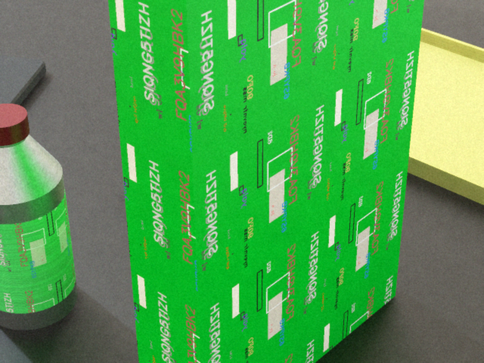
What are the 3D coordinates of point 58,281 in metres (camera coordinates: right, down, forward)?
(-0.123, 0.067, 0.705)

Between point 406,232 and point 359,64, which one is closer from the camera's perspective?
point 359,64

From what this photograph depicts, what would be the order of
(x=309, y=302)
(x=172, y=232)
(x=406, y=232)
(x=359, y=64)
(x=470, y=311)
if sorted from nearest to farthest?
(x=172, y=232) → (x=359, y=64) → (x=309, y=302) → (x=470, y=311) → (x=406, y=232)

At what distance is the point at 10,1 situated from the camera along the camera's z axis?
3.793 ft

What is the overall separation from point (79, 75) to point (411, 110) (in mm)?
450

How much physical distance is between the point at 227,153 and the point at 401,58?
0.494 ft

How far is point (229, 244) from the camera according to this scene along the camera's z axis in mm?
556

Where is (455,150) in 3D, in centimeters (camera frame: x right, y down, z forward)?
(18.1, -2.6, 89.1)

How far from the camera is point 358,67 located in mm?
587

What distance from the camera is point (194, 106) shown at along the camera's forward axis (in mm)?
490

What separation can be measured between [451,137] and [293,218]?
13.94 inches

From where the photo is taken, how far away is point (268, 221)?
0.576 metres

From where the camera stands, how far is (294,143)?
566 mm

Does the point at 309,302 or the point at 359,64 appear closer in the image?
the point at 359,64

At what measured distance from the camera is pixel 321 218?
0.619 m

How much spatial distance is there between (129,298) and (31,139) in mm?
141

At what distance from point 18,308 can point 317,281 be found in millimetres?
205

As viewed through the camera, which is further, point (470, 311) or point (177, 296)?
point (470, 311)

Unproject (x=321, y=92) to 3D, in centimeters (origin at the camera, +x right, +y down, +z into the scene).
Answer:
(4.3, -4.8, 56.7)

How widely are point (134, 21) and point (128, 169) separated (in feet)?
0.291

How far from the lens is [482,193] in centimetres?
82.6

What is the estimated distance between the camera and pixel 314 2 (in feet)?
1.743

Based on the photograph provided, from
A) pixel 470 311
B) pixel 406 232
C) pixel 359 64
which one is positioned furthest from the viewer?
pixel 406 232
